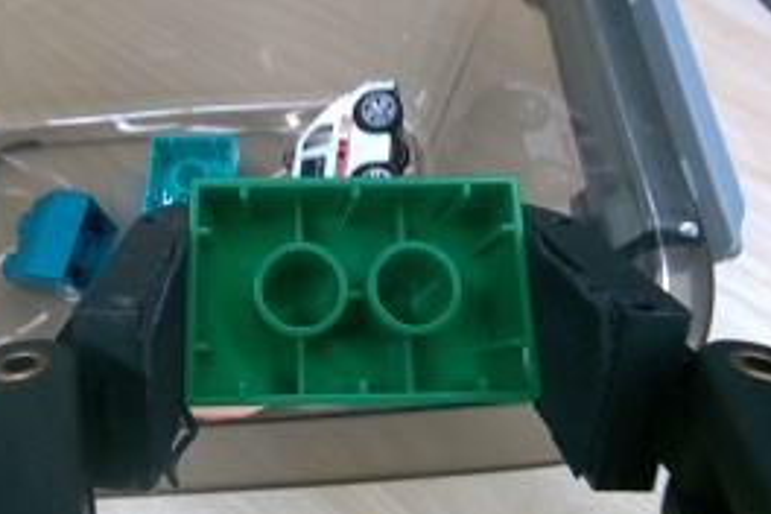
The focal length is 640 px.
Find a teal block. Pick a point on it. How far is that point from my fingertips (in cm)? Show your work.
Where the fingertips would meet: at (346, 244), depth ≈ 11.2 cm
Teal block: at (62, 240), depth ≈ 21.5 cm
Ahead = object depth − fingertip depth = 21.5 − 11.2 = 10.3 cm
Right of the fingertips ≈ -8.8 cm
Down from the fingertips ≈ 0.5 cm
Total distance = √(ahead² + right² + down²) = √(10.3² + (-8.8)² + 0.5²) = 13.6 cm
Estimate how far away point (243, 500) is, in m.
0.215
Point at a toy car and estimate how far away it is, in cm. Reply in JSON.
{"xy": [351, 132], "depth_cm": 21.6}
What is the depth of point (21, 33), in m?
0.294
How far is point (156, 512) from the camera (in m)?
0.214
